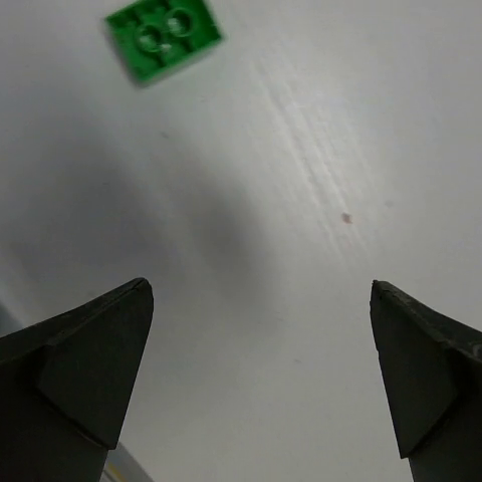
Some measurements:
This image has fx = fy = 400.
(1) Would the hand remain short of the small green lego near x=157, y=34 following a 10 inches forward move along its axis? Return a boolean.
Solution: false
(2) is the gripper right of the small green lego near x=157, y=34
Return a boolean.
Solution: true
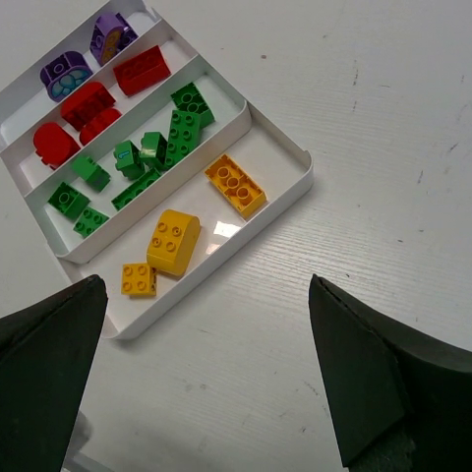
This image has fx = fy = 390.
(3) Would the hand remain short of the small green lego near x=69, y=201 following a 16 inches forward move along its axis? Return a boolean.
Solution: false
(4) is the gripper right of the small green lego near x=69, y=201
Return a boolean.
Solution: true
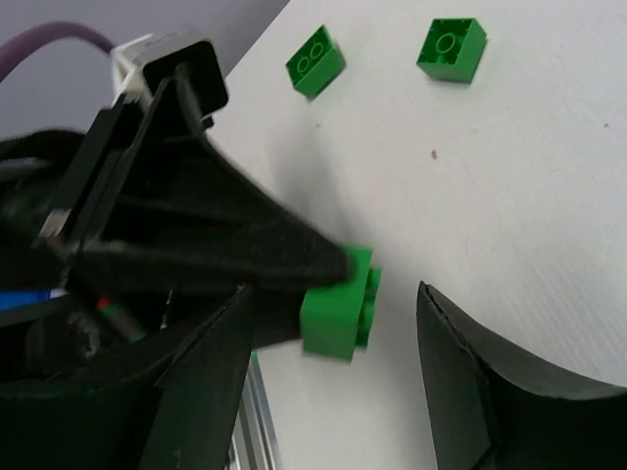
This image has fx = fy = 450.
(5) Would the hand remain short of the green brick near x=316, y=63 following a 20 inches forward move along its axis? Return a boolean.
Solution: false
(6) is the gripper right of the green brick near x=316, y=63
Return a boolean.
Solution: true
